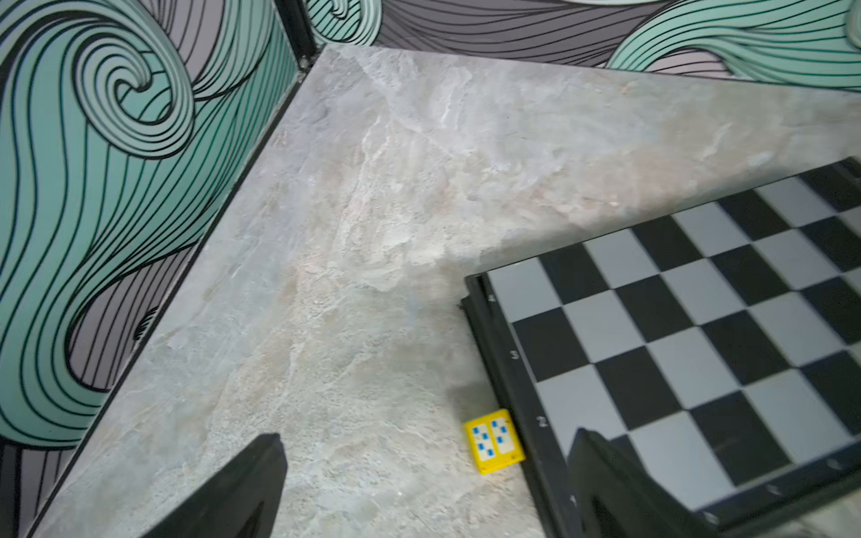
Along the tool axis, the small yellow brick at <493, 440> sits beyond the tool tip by 6.3cm.
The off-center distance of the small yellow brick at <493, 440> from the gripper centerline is 4.3cm right.
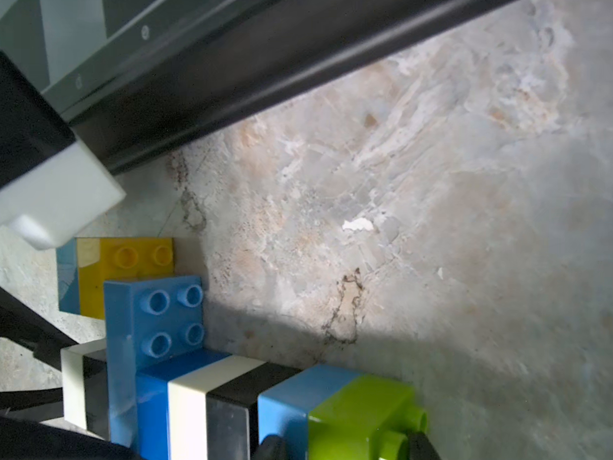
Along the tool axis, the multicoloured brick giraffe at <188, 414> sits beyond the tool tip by 1.4cm.
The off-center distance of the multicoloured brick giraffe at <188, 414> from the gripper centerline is 5.0cm left.
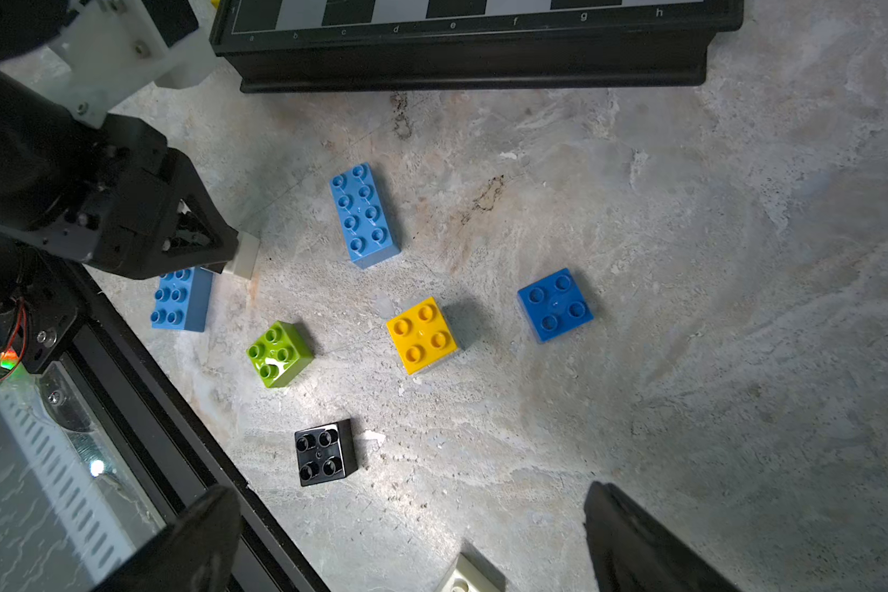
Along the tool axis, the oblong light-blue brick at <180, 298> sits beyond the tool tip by 17.7cm.
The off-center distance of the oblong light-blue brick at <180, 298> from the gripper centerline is 17.0cm left.
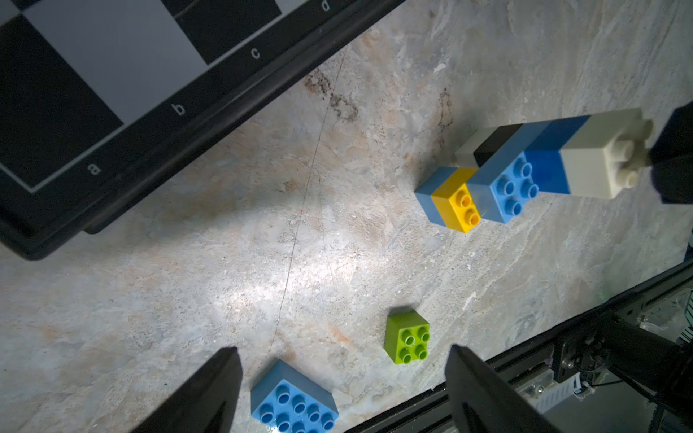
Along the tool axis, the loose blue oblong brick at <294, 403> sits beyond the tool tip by 3.7cm.
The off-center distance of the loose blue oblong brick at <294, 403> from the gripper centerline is 3.4cm left.
